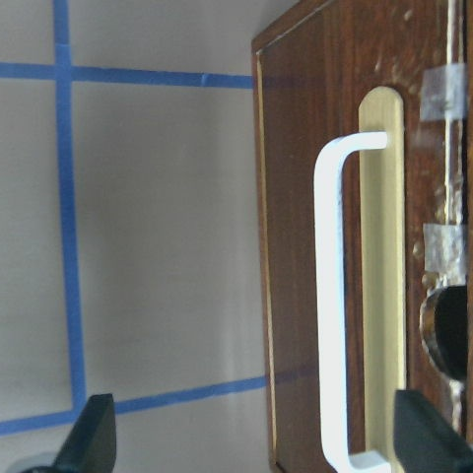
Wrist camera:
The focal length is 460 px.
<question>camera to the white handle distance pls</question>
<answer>8.2 inches</answer>
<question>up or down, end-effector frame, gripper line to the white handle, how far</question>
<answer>3.2 inches up</answer>
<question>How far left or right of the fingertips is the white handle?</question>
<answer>1.5 inches to the right</answer>
